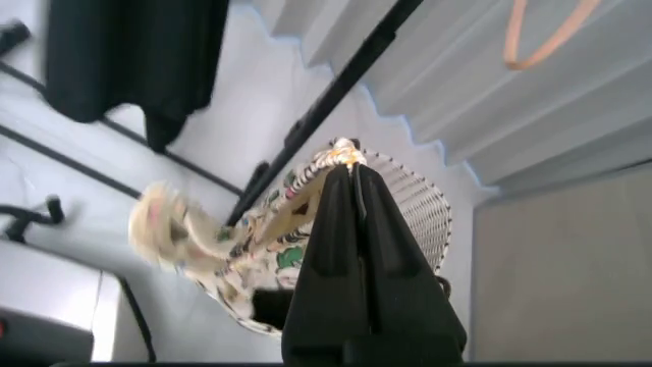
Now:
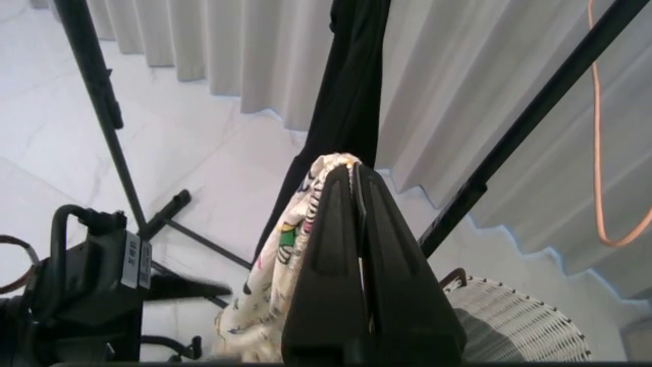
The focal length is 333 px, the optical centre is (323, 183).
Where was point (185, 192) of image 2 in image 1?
[25, 26]
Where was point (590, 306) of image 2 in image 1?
[457, 190]
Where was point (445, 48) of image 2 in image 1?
out of view
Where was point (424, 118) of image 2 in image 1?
out of view
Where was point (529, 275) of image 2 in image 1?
[416, 162]
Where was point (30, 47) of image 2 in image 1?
out of view
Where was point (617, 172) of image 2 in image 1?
[511, 70]
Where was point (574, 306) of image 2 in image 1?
[445, 188]
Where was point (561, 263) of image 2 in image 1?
[444, 154]
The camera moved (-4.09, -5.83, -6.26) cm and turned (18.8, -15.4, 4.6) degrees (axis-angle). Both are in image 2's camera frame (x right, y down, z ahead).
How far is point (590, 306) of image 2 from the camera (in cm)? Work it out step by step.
Match in image 1: (457, 190)
Lens distortion: small
Without the rotation = (457, 190) rotated by (-18.8, 15.4, -4.6) degrees = (596, 298)
Parallax in y = 298 - 306 = -8 px, too small to triangulate
Estimated depth: about 124.0 cm
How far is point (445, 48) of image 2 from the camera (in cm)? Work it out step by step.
Match in image 1: out of view, so can't triangulate
Estimated depth: about 103.0 cm
